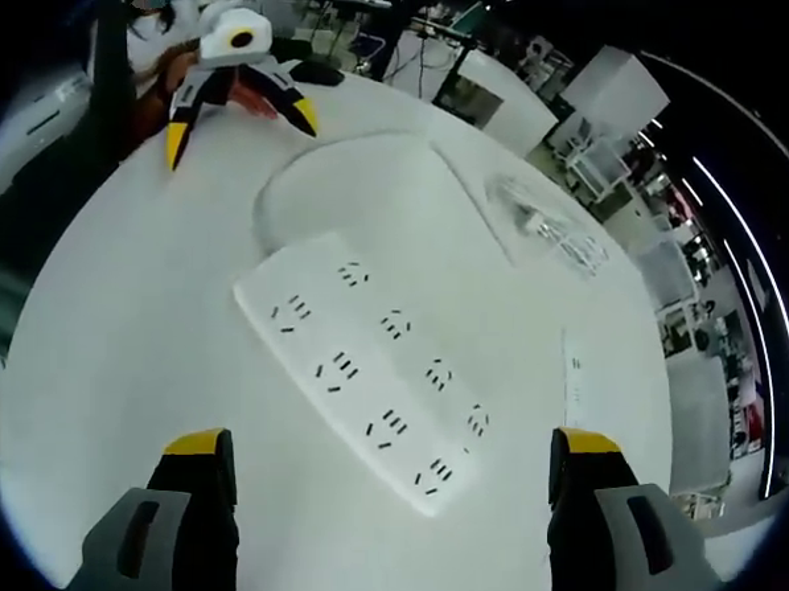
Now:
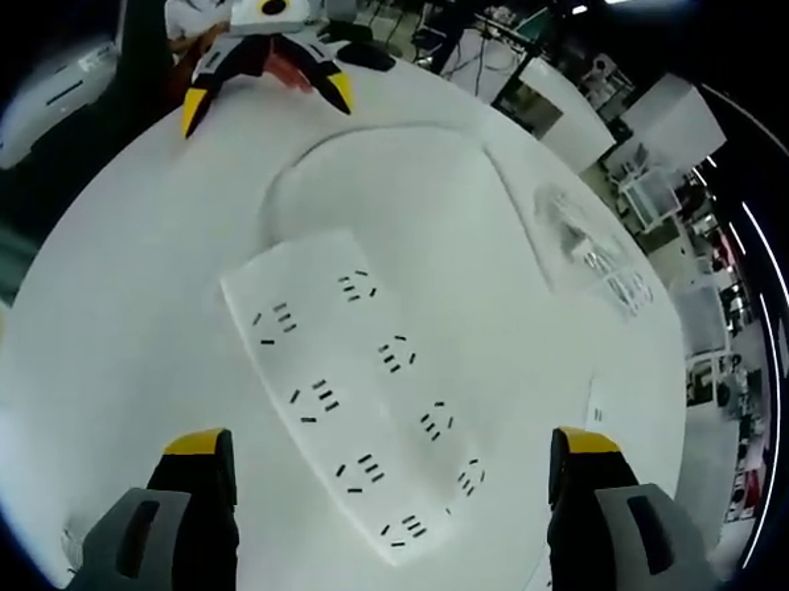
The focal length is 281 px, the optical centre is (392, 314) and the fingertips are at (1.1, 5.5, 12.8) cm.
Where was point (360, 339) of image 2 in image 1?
[363, 315]
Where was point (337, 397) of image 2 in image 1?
[356, 365]
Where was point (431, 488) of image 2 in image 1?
[446, 432]
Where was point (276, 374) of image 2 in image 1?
[299, 355]
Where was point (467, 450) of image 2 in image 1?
[469, 397]
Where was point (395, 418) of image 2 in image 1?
[404, 376]
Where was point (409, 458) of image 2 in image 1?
[422, 408]
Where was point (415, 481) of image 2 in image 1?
[432, 428]
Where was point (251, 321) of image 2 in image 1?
[269, 315]
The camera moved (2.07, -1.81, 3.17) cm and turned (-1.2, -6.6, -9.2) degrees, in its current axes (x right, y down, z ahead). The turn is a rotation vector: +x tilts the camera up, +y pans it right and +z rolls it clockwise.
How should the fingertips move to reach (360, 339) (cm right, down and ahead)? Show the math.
Match in image 1: (363, 315)
Lens distortion: small
With the camera's turn undone = (363, 315) rotated by (1.2, 6.6, 9.2) degrees = (396, 307)
Parallax in x = 396 − 360 = 36 px
Pixels from centre = 396 − 392 = 4 px
Depth = (focal length × move right − pixels from centre × move ahead) / parallax = (281 × 2.07 − 4 × 3.17) / 36 = (581.67 − 12.68) / 36 = 568.99 / 36 = 15.8 cm
Right of the camera = (x − centre x) × depth / focal length = (360 − 392) × 15.8 / 281 = -1.8 cm
Down from the camera = (y − centre y) × depth / focal length = (339 − 314) × 15.8 / 281 = 1.4 cm
From the fingertips = (right, down, depth) − fingertips = (-1.8, 1.4, 15.8) − (1.1, 5.5, 12.8) = (-2.9, -4.1, 3.0) cm
Would the fingertips close on that exact spot? no
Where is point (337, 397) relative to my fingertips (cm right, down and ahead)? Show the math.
Match in image 1: (356, 365)
Lens distortion: small
With the camera's turn undone = (356, 365) rotated by (1.2, 6.6, 9.2) degrees = (381, 355)
Parallax in x = 381 − 337 = 44 px
Pixels from centre = 381 − 392 = -11 px
Depth = (focal length × move right − pixels from centre × move ahead) / parallax = (281 × 2.07 − (-11) × 3.17) / 44 = (581.67 − (-34.87)) / 44 = 616.54 / 44 = 14.0 cm
Right of the camera ≈ -2.9 cm
Down from the camera ≈ 4.3 cm
From the fingertips = (right, down, depth) − fingertips = (-2.9, 4.3, 14.0) − (1.1, 5.5, 12.8) = (-4.0, -1.2, 1.2) cm
Would the fingertips close on that exact spot? maybe
